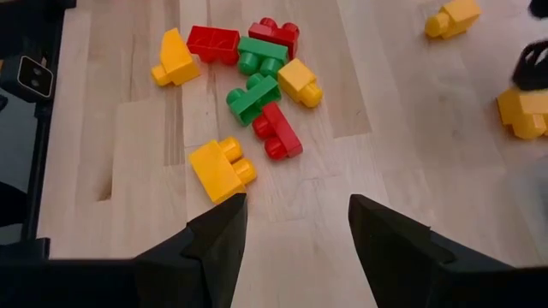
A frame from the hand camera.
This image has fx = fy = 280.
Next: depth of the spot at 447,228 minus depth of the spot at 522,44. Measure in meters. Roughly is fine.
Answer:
around -0.06 m
